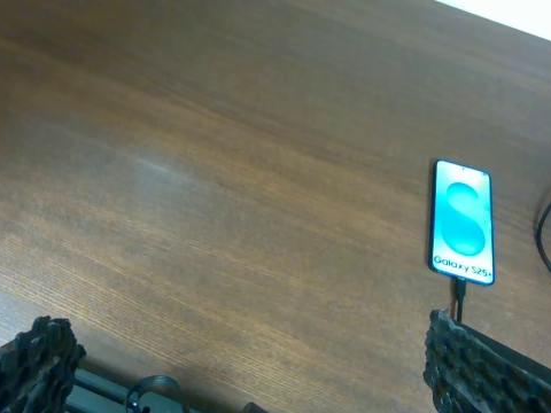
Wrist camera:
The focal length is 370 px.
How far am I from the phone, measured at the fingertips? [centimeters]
43.2 centimeters.
